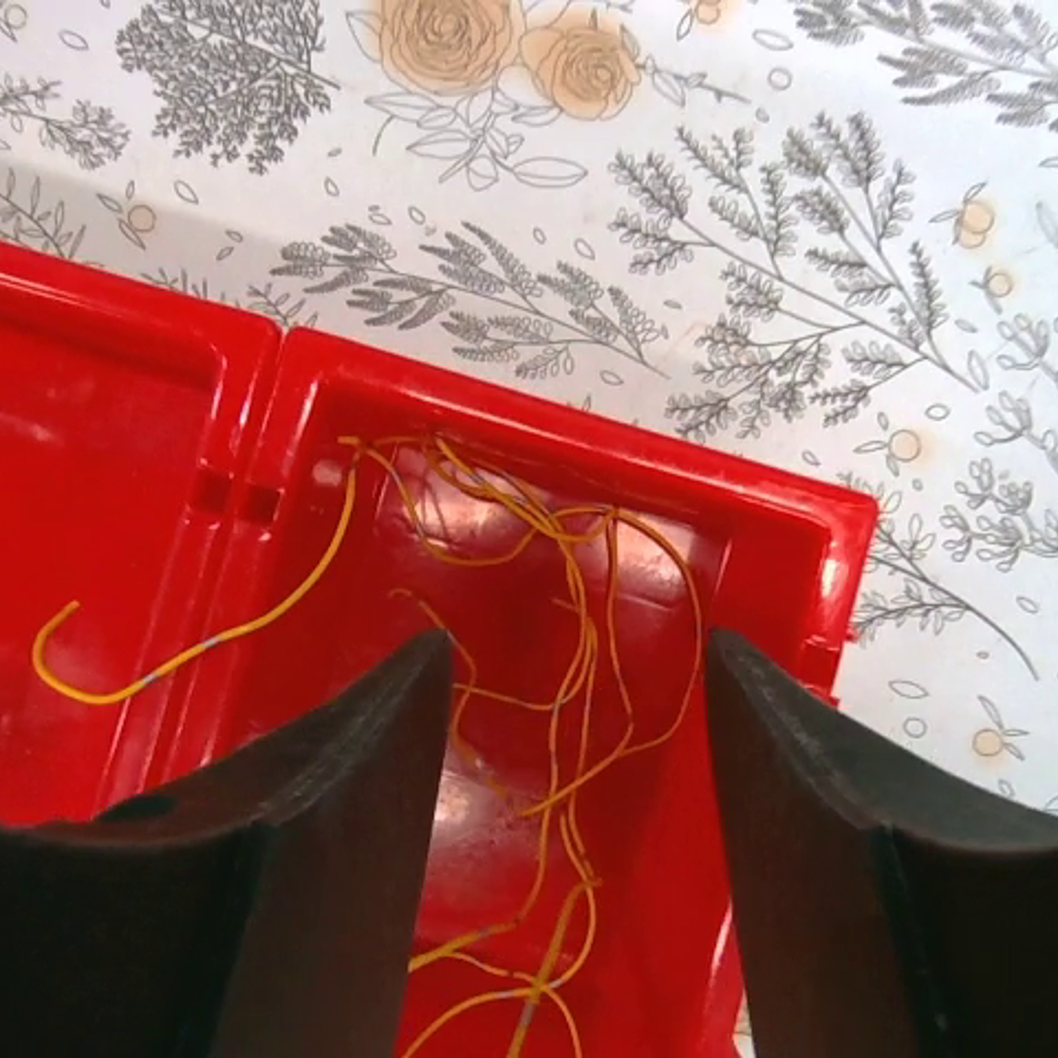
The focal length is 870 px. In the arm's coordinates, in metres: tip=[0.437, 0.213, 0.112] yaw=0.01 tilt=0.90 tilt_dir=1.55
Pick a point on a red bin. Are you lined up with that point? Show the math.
Red bin: at (78, 508)
Going straight down, the gripper lands at: (568, 615)
Error right in the image ≈ -0.134 m
Error up in the image ≈ 0.028 m
Image right, in the arm's axes = (cos(yaw), sin(yaw)) = (cos(0.01), sin(0.01)) = (1.000, 0.010)
Image up, in the arm's axes = (-sin(yaw), cos(yaw)) = (-0.010, 1.000)
Move = error right * image right + error up * image up = -0.134 * (1.000, 0.010) + 0.028 * (-0.010, 1.000) = (-0.134, 0.027) m
Target = tip + move = (0.437, 0.213) + (-0.134, 0.027) = (0.303, 0.240) m
Length of the move = sqrt((-0.134)^2 + 0.027^2) = 0.137 m
Lined up (within 0.02 m)? 0.137 >= 0.02, so no
